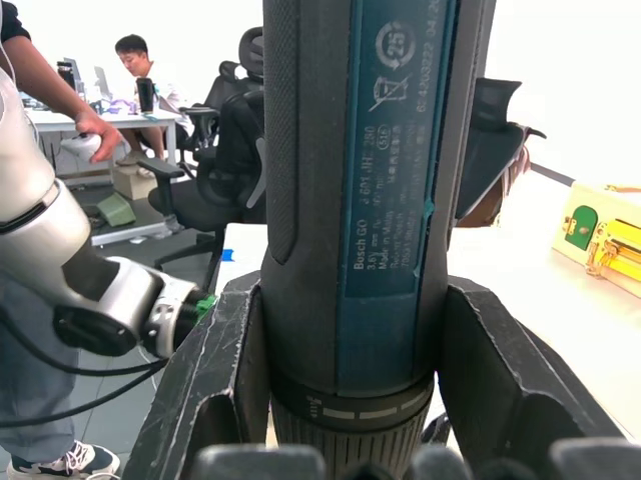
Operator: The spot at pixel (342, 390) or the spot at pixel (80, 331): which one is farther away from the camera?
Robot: The spot at pixel (80, 331)
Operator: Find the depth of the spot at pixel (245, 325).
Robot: 6.8 centimeters
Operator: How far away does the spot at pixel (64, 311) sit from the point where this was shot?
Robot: 29.8 centimeters
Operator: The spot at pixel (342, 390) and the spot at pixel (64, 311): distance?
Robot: 30.2 centimeters
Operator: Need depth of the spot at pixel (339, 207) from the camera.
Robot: 6.3 centimeters
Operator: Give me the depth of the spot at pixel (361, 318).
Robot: 7.0 centimeters
